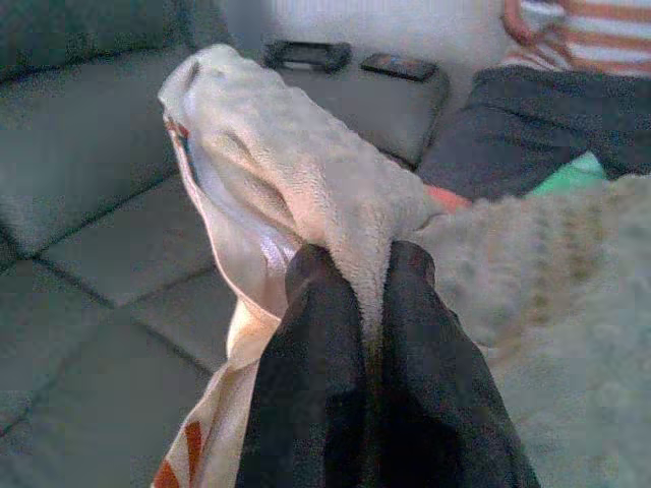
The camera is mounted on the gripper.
point (8, 88) depth estimate (centimeters): 79.3
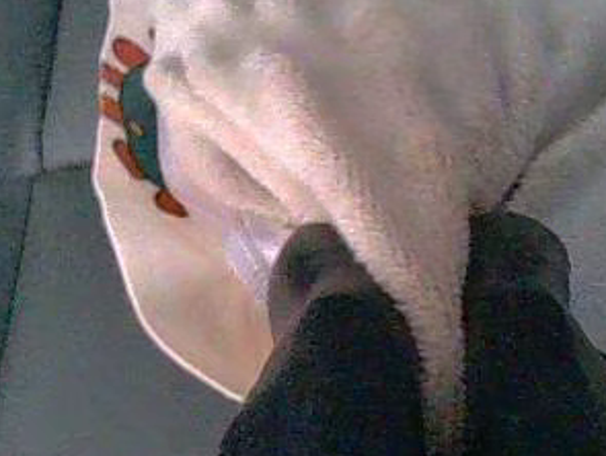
point (354, 1) depth estimate (centimeters): 11.5
